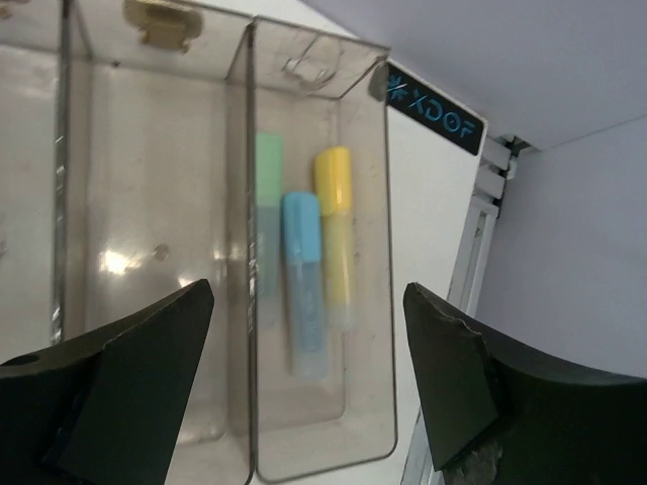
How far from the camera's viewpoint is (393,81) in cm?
30.3

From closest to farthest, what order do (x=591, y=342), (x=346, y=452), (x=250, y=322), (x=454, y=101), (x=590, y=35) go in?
(x=250, y=322), (x=346, y=452), (x=590, y=35), (x=591, y=342), (x=454, y=101)

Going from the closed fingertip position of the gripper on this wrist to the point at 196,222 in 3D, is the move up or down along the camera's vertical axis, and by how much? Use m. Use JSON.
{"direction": "up", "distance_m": 0.032}

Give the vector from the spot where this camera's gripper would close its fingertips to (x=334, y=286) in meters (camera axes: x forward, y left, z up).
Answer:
(0.095, -0.013, -0.007)

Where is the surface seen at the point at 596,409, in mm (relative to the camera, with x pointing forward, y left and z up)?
(47, -32, -19)

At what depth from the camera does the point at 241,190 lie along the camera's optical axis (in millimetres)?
208

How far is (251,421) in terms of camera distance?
0.608 feet

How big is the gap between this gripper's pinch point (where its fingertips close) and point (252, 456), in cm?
9.2

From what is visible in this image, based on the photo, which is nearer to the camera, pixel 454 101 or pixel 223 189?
pixel 223 189

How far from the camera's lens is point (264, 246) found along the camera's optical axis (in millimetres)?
232

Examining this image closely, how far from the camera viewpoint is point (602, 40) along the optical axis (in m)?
0.24

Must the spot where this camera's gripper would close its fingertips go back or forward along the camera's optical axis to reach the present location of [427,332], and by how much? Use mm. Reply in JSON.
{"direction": "back", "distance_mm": 33}

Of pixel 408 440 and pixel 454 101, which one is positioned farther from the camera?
pixel 454 101

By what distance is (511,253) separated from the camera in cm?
35.4

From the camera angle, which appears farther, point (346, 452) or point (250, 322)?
point (346, 452)

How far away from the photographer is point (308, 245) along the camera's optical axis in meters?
0.24

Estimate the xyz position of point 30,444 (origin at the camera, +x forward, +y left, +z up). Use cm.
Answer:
(6.0, 4.5, -3.0)

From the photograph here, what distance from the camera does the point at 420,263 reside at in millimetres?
304

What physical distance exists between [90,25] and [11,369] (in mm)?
195

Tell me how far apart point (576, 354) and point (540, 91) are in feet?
0.65

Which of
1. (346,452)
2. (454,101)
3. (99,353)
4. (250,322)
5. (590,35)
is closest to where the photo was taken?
(99,353)

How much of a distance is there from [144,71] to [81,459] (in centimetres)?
22.3

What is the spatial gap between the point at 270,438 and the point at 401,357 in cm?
10.8

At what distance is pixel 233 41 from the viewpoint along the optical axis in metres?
0.21

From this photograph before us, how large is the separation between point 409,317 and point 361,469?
0.18m

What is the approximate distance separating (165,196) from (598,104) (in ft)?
1.04

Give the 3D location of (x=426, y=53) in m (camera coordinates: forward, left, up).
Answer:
(0.298, -0.078, 0.148)
